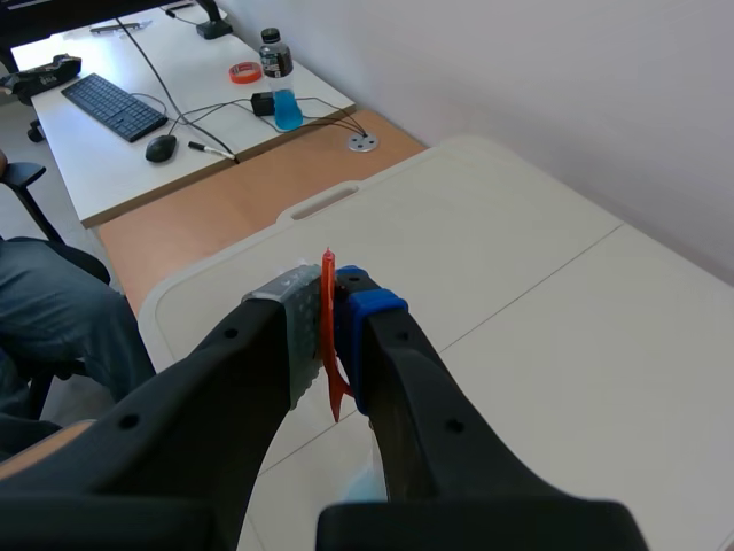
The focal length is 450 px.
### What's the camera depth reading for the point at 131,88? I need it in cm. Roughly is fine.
128 centimeters

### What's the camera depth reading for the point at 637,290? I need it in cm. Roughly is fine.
48 centimeters

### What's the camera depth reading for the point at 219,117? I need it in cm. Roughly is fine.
115 centimeters

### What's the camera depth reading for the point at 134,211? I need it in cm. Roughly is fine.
96 centimeters

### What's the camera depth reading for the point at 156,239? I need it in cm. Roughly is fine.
90 centimeters

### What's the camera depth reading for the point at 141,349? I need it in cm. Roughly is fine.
116 centimeters

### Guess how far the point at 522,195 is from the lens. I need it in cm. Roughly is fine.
59 centimeters

